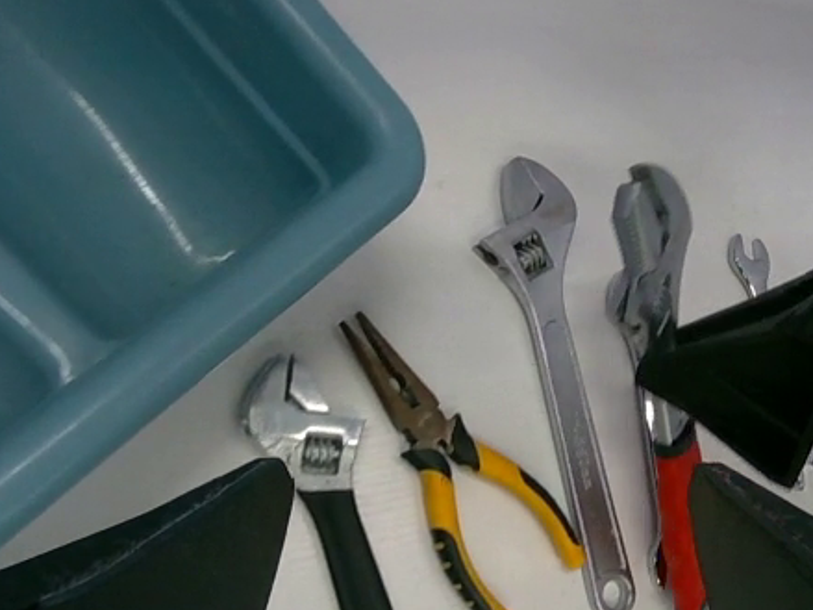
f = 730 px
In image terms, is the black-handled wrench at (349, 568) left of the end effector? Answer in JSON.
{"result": true}

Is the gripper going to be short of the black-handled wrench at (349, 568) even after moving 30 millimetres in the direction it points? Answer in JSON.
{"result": true}

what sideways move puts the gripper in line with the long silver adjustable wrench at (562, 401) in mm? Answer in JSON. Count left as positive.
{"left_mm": -28}

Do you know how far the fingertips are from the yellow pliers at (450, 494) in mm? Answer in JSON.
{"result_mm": 182}

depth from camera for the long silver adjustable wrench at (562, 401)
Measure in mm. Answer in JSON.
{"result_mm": 376}

